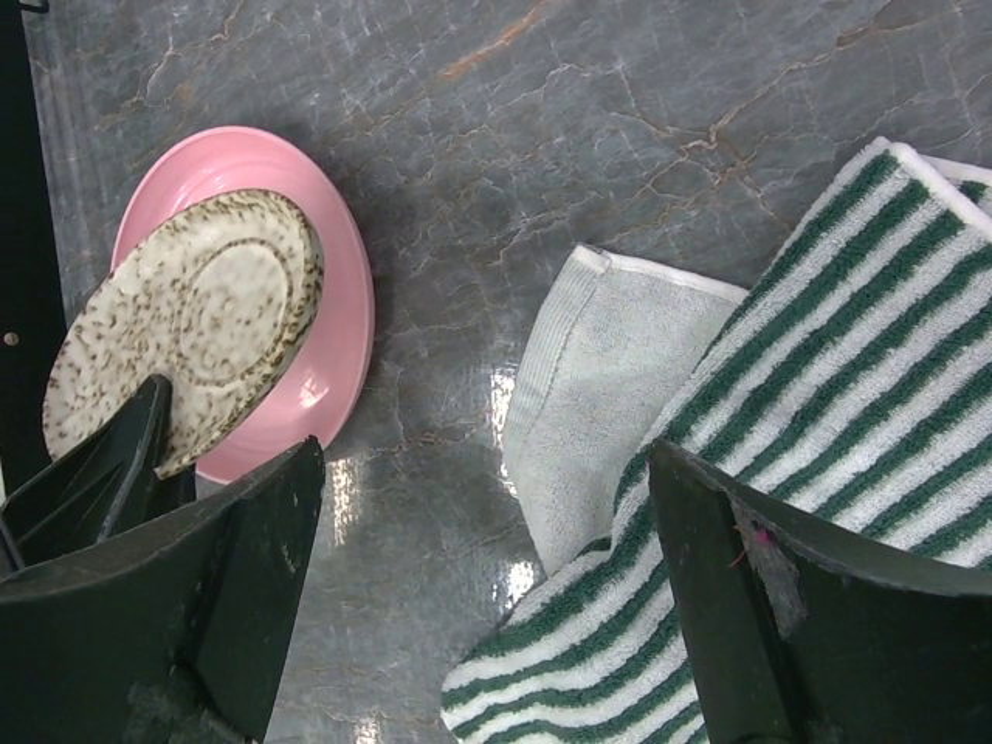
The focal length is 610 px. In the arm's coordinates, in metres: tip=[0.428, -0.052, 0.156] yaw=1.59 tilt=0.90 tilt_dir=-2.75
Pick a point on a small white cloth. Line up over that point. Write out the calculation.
Small white cloth: pixel (600, 372)
Spot straight below the gripper: (609, 407)
Error right in the picture ≈ -0.005 m
Error up in the picture ≈ 0.014 m
Picture right, in the arm's axes = (cos(yaw), sin(yaw)) = (cos(1.59), sin(1.59)) = (-0.019, 1.000)
Picture up, in the arm's axes = (-sin(yaw), cos(yaw)) = (-1.000, -0.019)
Move = error right * picture right + error up * picture up = -0.005 * (-0.019, 1.000) + 0.014 * (-1.000, -0.019) = (-0.014, -0.005) m
Target = tip + move = (0.428, -0.052) + (-0.014, -0.005) = (0.414, -0.057) m
Distance to move = sqrt((-0.014)^2 + (-0.005)^2) = 0.015 m
Already lined up (within 0.02 m)? 0.015 < 0.02, so yes
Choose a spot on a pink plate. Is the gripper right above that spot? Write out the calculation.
Pink plate: pixel (225, 158)
Spot straight below the gripper: (609, 407)
Error right in the picture ≈ -0.217 m
Error up in the picture ≈ 0.134 m
Picture right, in the arm's axes = (cos(yaw), sin(yaw)) = (cos(1.59), sin(1.59)) = (-0.019, 1.000)
Picture up, in the arm's axes = (-sin(yaw), cos(yaw)) = (-1.000, -0.019)
Move = error right * picture right + error up * picture up = -0.217 * (-0.019, 1.000) + 0.134 * (-1.000, -0.019) = (-0.130, -0.220) m
Target = tip + move = (0.428, -0.052) + (-0.130, -0.220) = (0.298, -0.272) m
Distance to move = sqrt((-0.130)^2 + (-0.220)^2) = 0.256 m
Lined up (within 0.02 m)? 0.256 >= 0.02, so no
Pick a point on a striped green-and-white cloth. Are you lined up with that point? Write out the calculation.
Striped green-and-white cloth: pixel (839, 394)
Spot straight below the gripper: (609, 407)
Error right in the picture ≈ 0.088 m
Error up in the picture ≈ 0.007 m
Picture right, in the arm's axes = (cos(yaw), sin(yaw)) = (cos(1.59), sin(1.59)) = (-0.019, 1.000)
Picture up, in the arm's axes = (-sin(yaw), cos(yaw)) = (-1.000, -0.019)
Move = error right * picture right + error up * picture up = 0.088 * (-0.019, 1.000) + 0.007 * (-1.000, -0.019) = (-0.009, 0.088) m
Target = tip + move = (0.428, -0.052) + (-0.009, 0.088) = (0.419, 0.036) m
Distance to move = sqrt((-0.009)^2 + 0.088^2) = 0.088 m
Lined up (within 0.02 m)? 0.088 >= 0.02, so no
